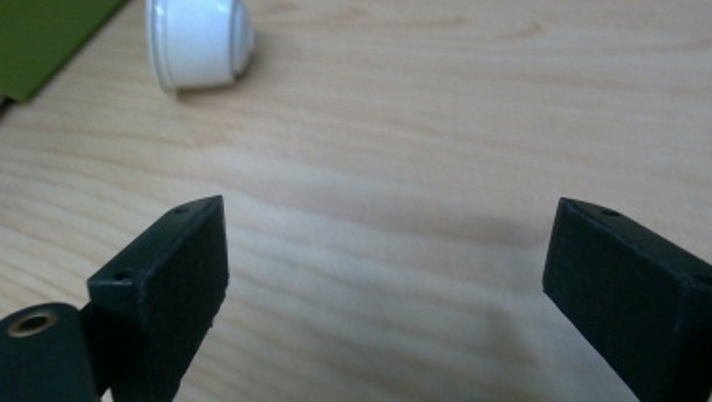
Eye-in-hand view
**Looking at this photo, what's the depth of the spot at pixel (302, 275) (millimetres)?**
Around 130 mm

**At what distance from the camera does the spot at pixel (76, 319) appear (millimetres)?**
Around 59 mm

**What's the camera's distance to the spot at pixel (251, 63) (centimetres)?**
Around 19.0 cm

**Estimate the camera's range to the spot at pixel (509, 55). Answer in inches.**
Around 6.8 in

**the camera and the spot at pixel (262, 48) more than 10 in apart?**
No

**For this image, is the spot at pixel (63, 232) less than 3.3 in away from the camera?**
No

